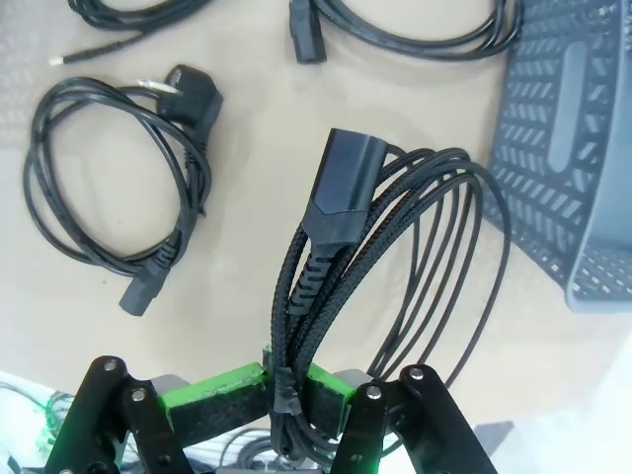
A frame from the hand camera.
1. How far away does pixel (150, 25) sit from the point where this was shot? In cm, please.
About 18.8 cm from the camera.
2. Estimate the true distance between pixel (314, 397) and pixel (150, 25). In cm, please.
The distance is about 23.7 cm.
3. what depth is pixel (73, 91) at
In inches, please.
It's 7.1 in away.
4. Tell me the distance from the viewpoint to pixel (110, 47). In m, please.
Pixel (110, 47) sits about 0.192 m away.
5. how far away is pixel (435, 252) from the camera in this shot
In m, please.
0.283 m.
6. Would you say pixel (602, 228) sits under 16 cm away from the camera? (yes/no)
No
